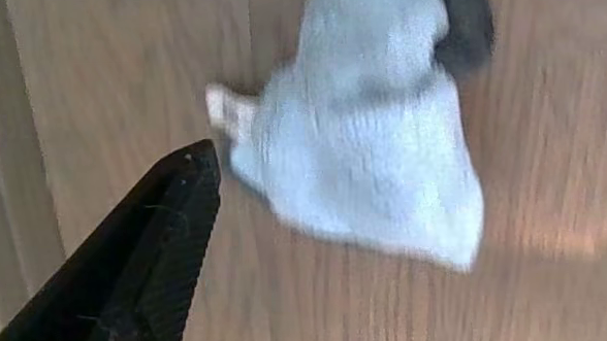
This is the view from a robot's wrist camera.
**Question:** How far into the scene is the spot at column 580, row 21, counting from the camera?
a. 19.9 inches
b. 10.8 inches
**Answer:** b

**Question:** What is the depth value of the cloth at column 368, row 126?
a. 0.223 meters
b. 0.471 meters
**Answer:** a

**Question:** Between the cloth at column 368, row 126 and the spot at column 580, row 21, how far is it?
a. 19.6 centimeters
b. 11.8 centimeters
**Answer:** b

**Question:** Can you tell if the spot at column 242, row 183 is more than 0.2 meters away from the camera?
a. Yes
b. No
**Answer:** a

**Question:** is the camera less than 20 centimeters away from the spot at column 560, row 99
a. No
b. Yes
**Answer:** a

